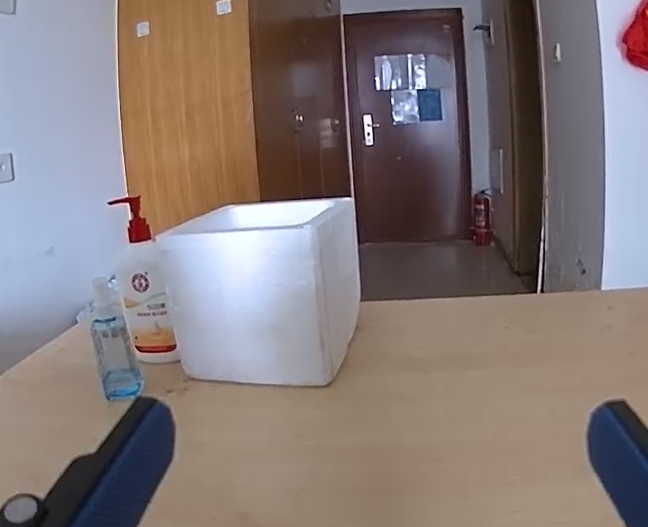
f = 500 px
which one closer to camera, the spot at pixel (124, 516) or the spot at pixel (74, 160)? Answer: spot at pixel (124, 516)
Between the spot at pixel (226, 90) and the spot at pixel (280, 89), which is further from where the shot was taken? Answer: spot at pixel (280, 89)
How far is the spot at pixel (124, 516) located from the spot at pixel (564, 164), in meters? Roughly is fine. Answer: 2.2
